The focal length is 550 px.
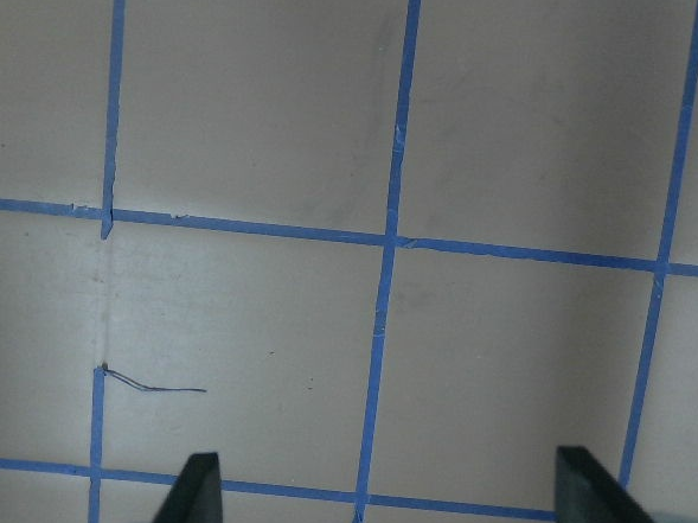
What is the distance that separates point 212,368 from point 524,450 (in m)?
0.29

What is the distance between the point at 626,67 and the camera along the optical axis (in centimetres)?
46.1

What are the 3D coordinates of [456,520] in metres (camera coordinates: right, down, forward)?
(0.100, 0.241, 0.514)

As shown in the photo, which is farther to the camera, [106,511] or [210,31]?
[106,511]

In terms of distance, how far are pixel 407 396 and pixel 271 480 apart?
0.15 metres

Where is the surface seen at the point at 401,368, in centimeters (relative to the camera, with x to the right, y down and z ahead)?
(4.7, 9.6, 49.4)

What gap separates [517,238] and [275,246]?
21.0 cm

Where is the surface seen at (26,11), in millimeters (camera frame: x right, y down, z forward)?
(-268, -208, 454)

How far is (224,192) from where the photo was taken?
1.555ft

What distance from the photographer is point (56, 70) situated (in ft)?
1.51

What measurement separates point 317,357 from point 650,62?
0.38m

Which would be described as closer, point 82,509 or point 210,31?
point 210,31

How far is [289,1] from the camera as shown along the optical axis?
1.489ft

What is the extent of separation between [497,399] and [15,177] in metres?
0.47

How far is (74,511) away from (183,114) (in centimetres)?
38.1

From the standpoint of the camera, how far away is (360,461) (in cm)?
50.6

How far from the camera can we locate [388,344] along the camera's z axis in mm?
492

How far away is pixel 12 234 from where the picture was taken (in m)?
0.48

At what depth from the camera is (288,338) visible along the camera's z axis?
1.610 ft

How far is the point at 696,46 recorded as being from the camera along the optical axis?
1.507ft
